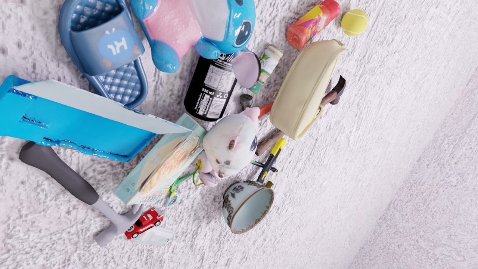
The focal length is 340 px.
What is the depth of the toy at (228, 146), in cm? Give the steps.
Edge pixels: (232, 114), (232, 175)
Actual size ~ 12.5 cm
Size in pixels = 175 - 114 = 61 px
Distance = focal length * actual size / size in pixels = 340 * 12.5 / 61 = 69.7 cm
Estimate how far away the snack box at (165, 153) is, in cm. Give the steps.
Edge pixels: (199, 124), (127, 204)
Actual size ~ 21.4 cm
Size in pixels = sqrt((199 - 127)**2 + (204 - 124)**2) = 108 px
Distance = focal length * actual size / size in pixels = 340 * 21.4 / 108 = 67.4 cm
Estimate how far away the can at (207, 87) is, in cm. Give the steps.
Edge pixels: (223, 53), (199, 119)
Actual size ~ 13.0 cm
Size in pixels = sqrt((223 - 199)**2 + (119 - 53)**2) = 70 px
Distance = focal length * actual size / size in pixels = 340 * 13.0 / 70 = 63.1 cm
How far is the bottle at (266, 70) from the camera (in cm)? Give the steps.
Edge pixels: (277, 47), (250, 90)
Actual size ~ 11.2 cm
Size in pixels = sqrt((277 - 250)**2 + (90 - 47)**2) = 51 px
Distance = focal length * actual size / size in pixels = 340 * 11.2 / 51 = 74.7 cm
